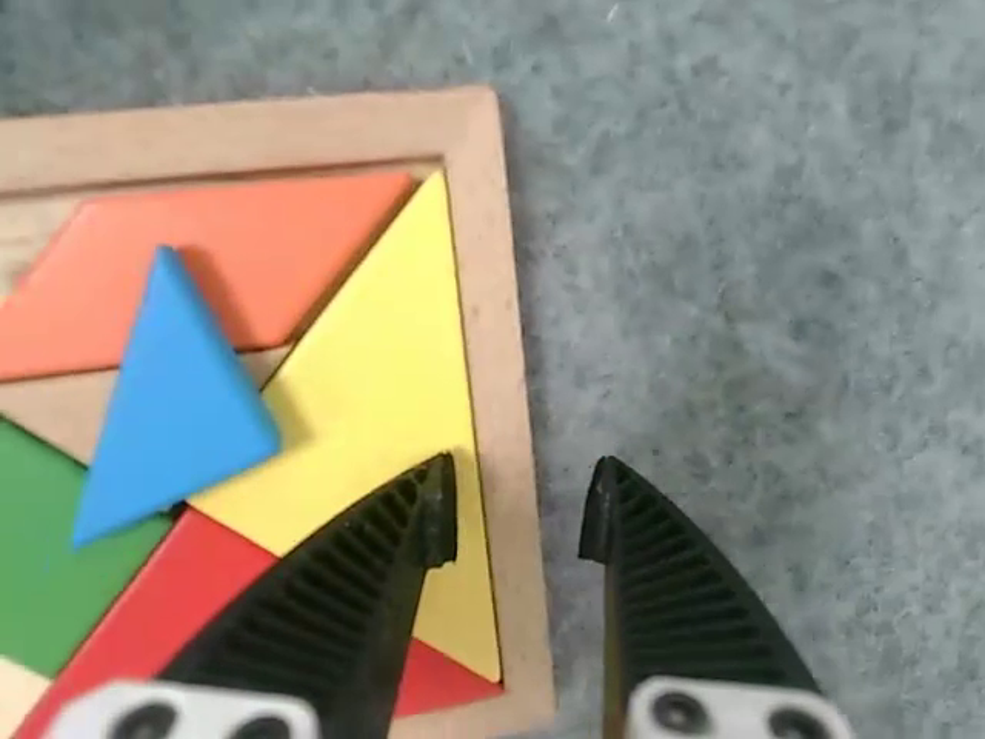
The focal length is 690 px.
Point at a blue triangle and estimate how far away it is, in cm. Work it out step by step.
Location: (170, 407)
Opposite edges: (112, 394), (278, 445)
Span in the image = √((278 - 112)² + (445 - 394)²) = 174 px
True span ≈ 2.5 cm
Distance = focal length · true span / span in the image = 690 · 2.5 / 174 = 9.9 cm
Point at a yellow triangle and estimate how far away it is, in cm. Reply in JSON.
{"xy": [385, 393], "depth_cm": 11.7}
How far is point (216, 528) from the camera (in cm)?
11.6
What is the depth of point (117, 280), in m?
0.103
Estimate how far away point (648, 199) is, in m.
0.128
